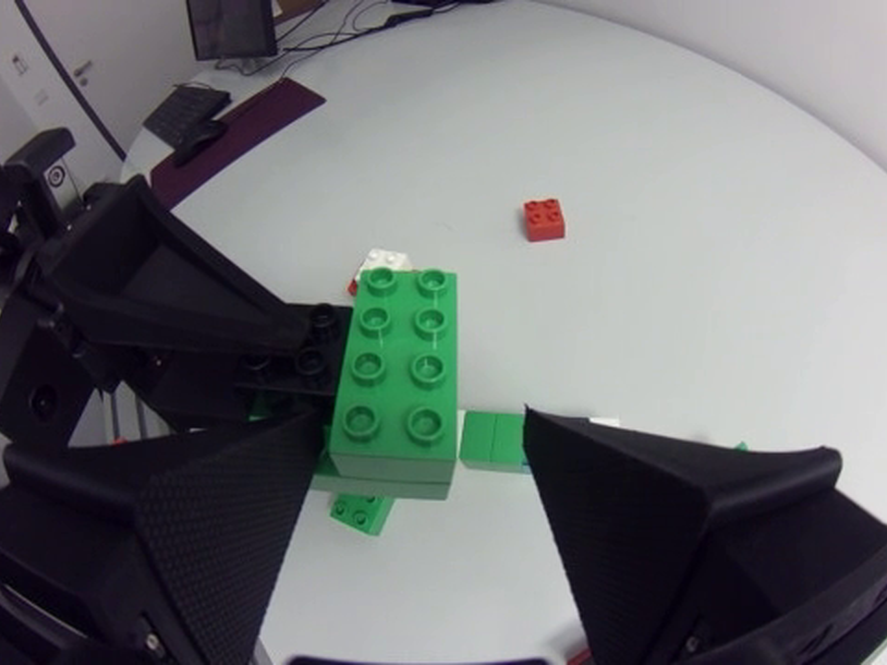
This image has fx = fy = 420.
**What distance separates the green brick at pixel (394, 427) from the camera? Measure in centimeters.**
~10.1 centimeters

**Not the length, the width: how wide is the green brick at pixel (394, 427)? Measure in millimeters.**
~29 millimeters

